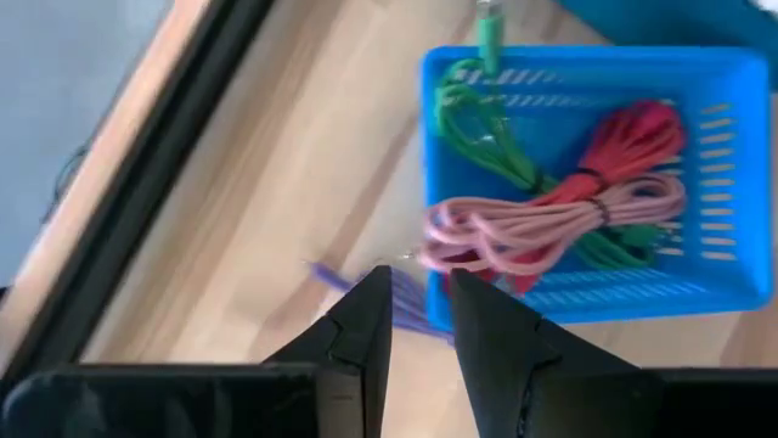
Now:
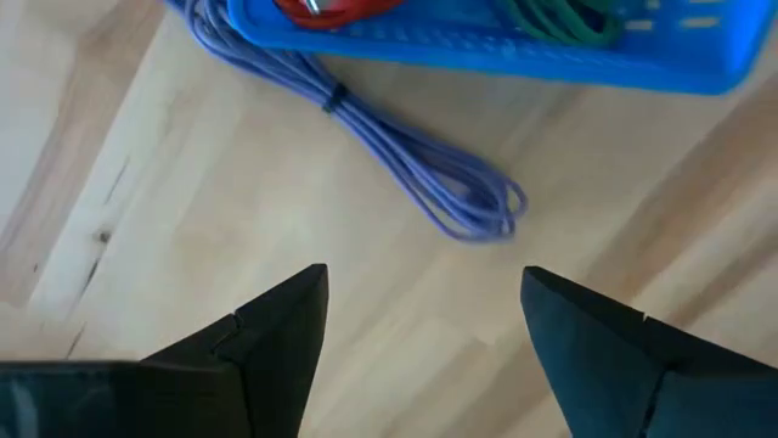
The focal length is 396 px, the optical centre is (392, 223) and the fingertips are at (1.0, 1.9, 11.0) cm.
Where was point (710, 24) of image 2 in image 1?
[727, 258]
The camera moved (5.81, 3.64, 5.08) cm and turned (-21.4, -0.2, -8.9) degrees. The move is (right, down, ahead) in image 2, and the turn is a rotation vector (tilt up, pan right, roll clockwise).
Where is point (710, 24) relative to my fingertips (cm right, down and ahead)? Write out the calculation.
Match in image 1: (727, 258)
Lens distortion: small
With the camera's turn undone = (727, 258) rotated by (21.4, 0.2, 8.9) degrees = (736, 161)
Shift in y = 161 - 24 = 137 px
Pixels from centre = 161 - 223 = -62 px
Depth = (focal length × move down - pixels from centre × move ahead) / shift = (396 × 3.64 - (-62) × 5.08) / 137 = (1441.44 - (-314.96)) / 137 = 1756.4 / 137 = 12.8 cm
Right of the camera = (x - centre x) × depth / focal length = (710 - 392) × 12.8 / 396 = 10.3 cm
Down from the camera = (y - centre y) × depth / focal length = (24 - 223) × 12.8 / 396 = -6.4 cm
Offset = (right, down, depth) - fingertips = (10.3, -6.4, 12.8) - (1.0, 1.9, 11.0) = (9.3, -8.3, 1.8) cm
Between the fingers? no
